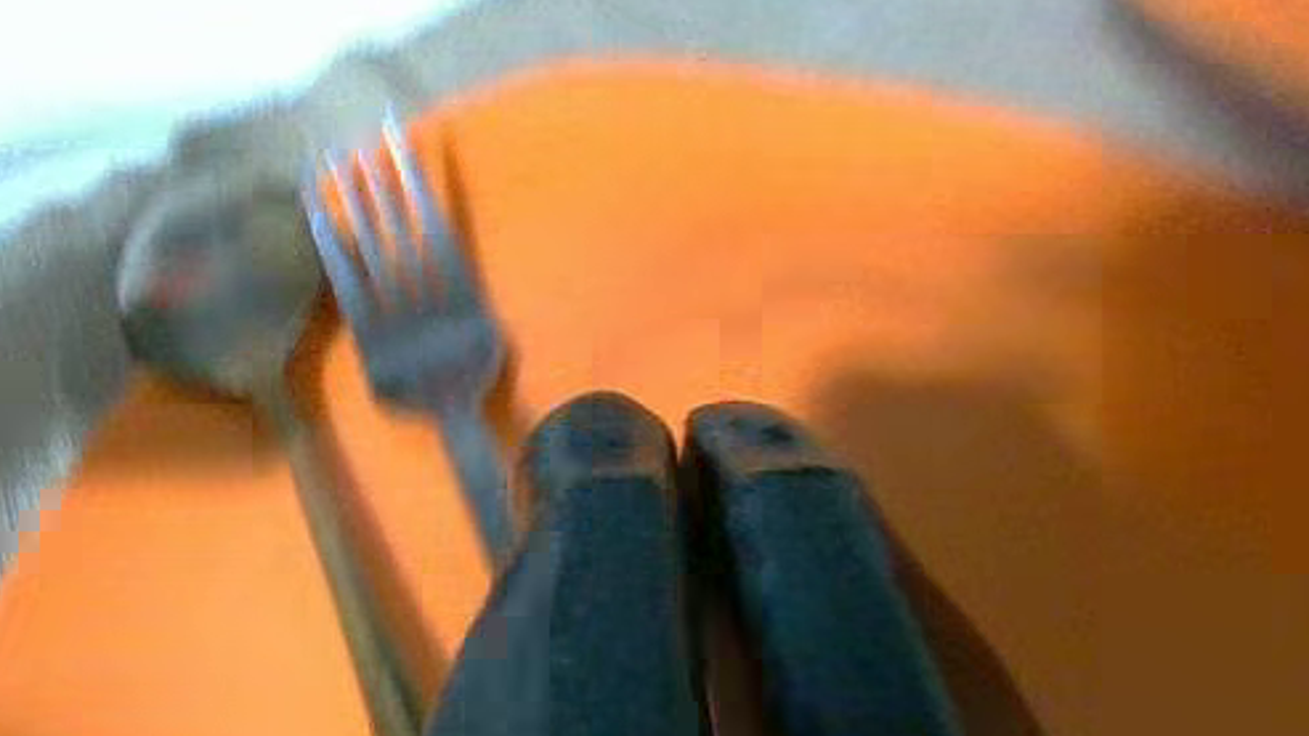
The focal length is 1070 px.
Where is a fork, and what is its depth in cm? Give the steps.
Location: (410, 320)
Edges: (366, 372), (497, 321)
Span in pixels = √((497 − 366)² + (372 − 321)²) = 141 px
Physical span ≈ 2.4 cm
Distance = focal length × physical span ÷ span in pixels = 1070 × 2.4 ÷ 141 = 18.2 cm
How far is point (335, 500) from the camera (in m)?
0.167
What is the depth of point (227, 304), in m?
0.196
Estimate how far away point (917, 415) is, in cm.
15.6
